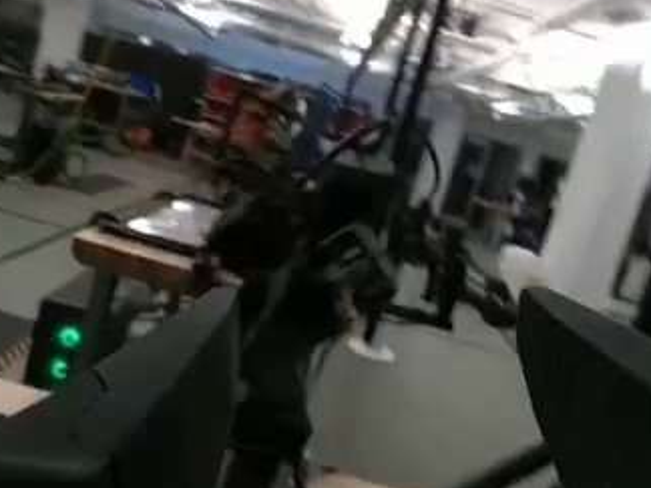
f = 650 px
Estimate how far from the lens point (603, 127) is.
about 15.9 feet
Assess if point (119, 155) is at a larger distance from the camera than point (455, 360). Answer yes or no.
yes
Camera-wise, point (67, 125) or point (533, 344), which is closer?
point (533, 344)
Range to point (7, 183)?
about 18.3 feet
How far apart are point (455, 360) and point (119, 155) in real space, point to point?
about 11.4 feet
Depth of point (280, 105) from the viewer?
about 18.4 feet
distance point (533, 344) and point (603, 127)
about 17.2 feet
